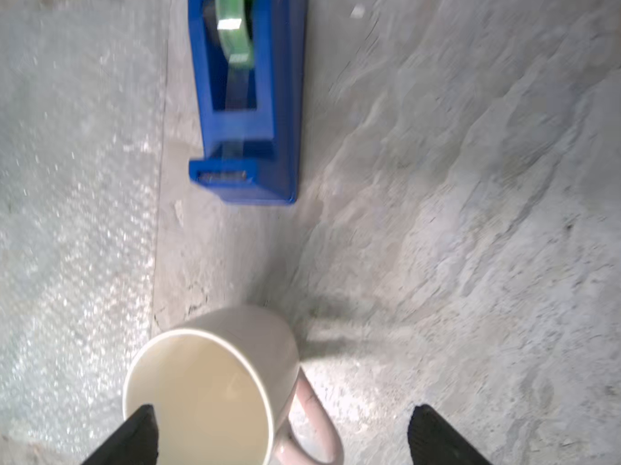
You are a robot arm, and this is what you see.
Give the along-axis distance from the fingertip plane to the bubble wrap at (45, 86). (in cm) Spell it out. Answer: twenty-seven centimetres
For the bubble wrap, what's the left/right correction for the gripper, in cm? Spell it out. Answer: left twenty-three centimetres
